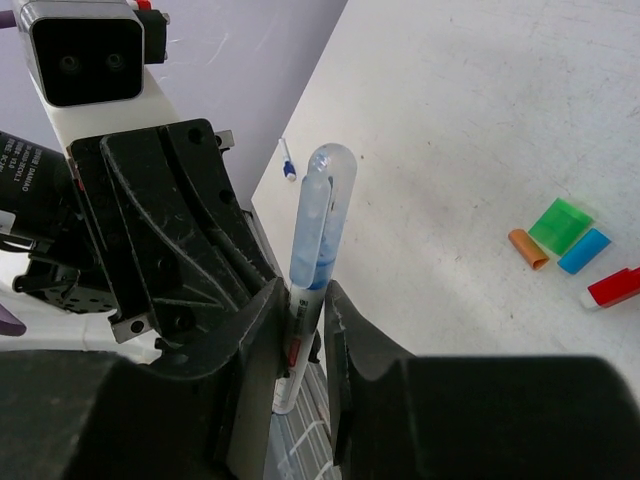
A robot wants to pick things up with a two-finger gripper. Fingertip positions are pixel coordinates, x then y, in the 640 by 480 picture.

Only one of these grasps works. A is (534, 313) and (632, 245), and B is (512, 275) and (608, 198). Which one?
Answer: B

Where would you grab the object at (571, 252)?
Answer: [[530, 286], [589, 191]]

